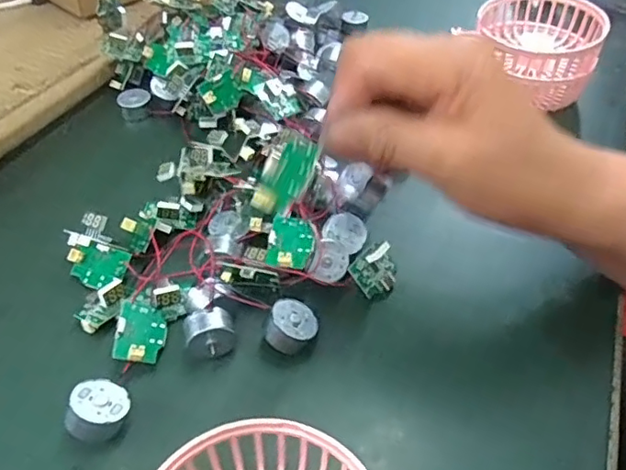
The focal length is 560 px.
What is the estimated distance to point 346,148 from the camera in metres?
0.234

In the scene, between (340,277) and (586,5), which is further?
(586,5)

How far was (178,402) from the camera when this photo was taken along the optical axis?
10.37 inches

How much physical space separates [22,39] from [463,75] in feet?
1.255

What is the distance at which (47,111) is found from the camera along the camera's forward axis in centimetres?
39.1

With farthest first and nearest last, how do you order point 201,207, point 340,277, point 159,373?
point 201,207 → point 340,277 → point 159,373

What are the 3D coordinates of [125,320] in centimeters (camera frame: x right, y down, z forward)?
(-9.0, 4.1, 27.1)

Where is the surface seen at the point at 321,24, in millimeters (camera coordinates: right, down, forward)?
(8, -185, 496)

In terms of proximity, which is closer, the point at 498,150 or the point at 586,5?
the point at 498,150

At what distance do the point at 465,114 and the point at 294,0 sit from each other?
0.362 meters

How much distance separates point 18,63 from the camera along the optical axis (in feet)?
1.378

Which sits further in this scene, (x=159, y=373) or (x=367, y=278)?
(x=367, y=278)

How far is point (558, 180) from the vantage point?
8.85 inches

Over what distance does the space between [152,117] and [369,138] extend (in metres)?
0.241

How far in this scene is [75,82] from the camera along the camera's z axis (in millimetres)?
414

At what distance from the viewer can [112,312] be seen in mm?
284

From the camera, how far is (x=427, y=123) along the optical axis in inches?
8.83

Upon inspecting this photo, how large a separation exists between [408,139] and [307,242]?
8.9 centimetres

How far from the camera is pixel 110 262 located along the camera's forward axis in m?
0.304

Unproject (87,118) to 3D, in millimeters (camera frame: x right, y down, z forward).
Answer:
(-162, -83, 406)

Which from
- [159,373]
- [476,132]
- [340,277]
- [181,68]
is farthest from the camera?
[181,68]

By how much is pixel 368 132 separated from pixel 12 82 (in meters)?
0.300

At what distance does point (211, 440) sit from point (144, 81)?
319 millimetres
